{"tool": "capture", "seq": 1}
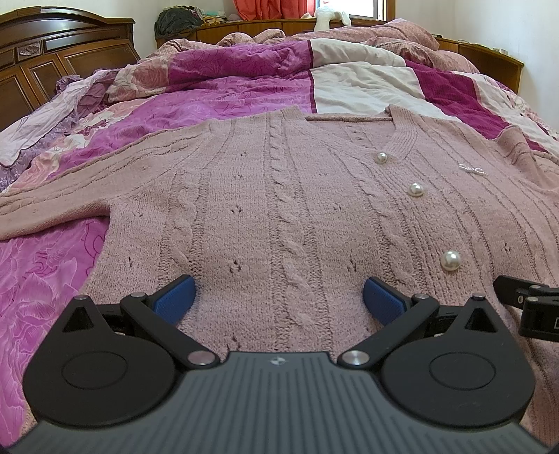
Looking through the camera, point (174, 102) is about 51.4 centimetres away.
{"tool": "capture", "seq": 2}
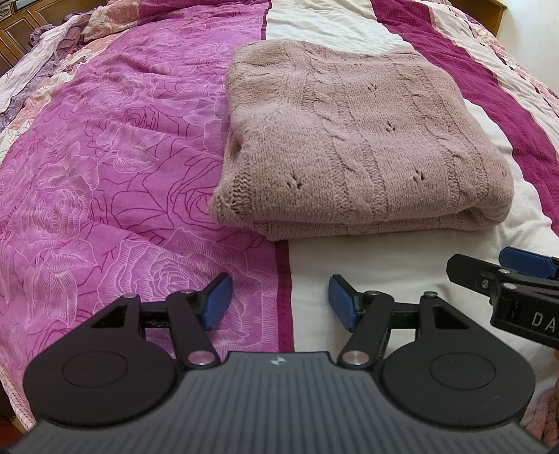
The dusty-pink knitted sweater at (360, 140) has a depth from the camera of 15.3 centimetres.
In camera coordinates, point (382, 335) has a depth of 7.0 centimetres.
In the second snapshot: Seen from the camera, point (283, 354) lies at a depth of 6.3 centimetres.
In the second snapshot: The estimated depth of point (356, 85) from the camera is 18.8 centimetres.
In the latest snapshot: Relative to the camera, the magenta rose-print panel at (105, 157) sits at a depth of 19.6 centimetres.
